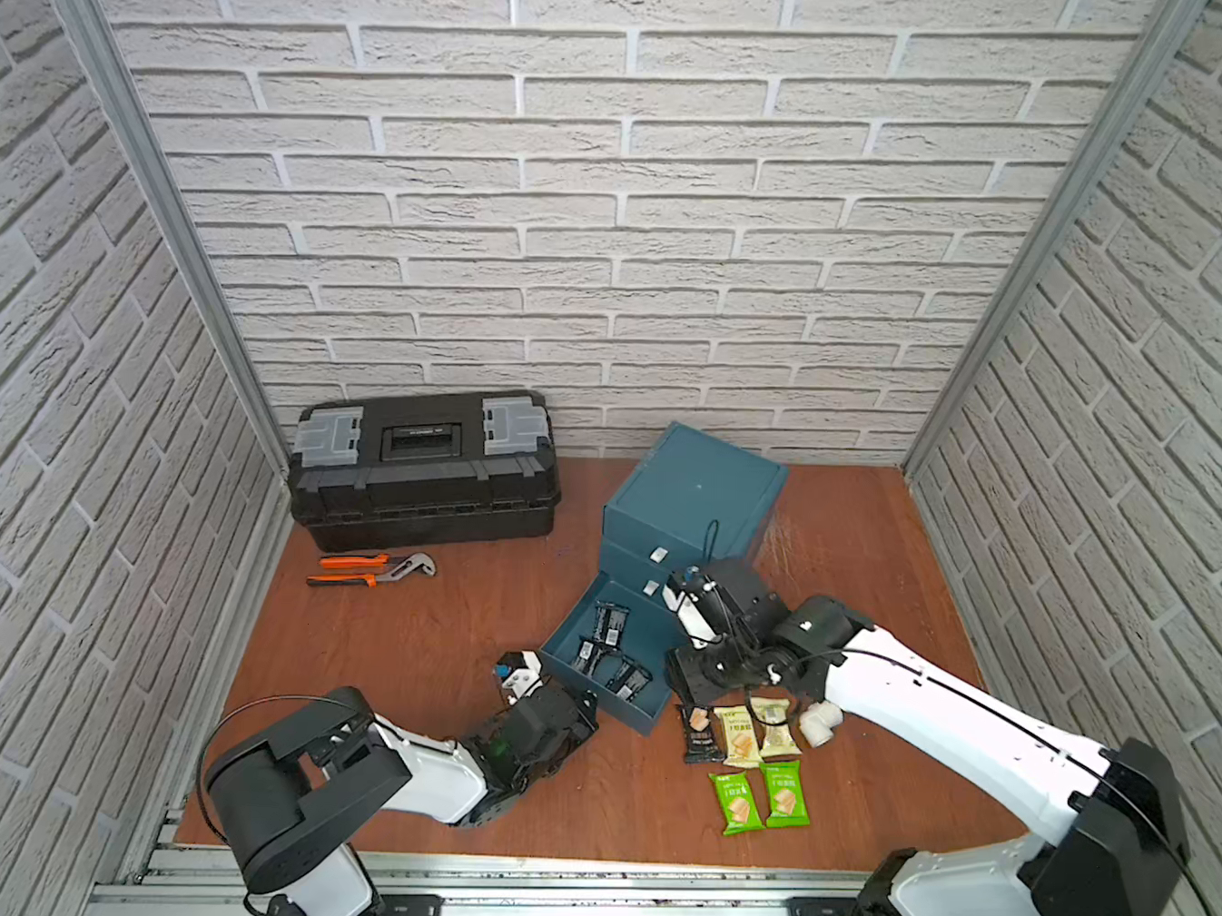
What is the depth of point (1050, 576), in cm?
91.1
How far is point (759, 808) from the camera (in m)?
0.839
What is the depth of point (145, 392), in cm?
86.4
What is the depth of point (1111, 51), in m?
0.762
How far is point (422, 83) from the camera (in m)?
0.787
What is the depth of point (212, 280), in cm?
97.1
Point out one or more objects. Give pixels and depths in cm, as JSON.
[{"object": "orange handled groove pliers", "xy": [382, 566], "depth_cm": 107.5}, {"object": "black plastic toolbox", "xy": [408, 470], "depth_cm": 98.7}]
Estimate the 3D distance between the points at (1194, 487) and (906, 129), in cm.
53.2
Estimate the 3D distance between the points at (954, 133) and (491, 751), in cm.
94.6
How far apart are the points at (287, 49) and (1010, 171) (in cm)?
91.9
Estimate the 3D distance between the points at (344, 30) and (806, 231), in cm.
63.7
